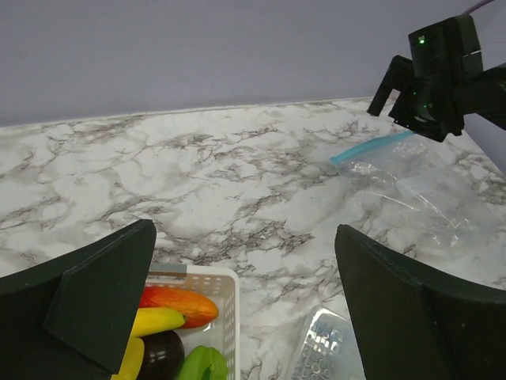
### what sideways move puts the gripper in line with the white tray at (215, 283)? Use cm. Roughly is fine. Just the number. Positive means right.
-4

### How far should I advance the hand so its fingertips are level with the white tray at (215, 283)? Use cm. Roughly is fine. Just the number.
9

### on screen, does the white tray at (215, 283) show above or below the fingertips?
below

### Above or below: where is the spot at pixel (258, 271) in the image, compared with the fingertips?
below

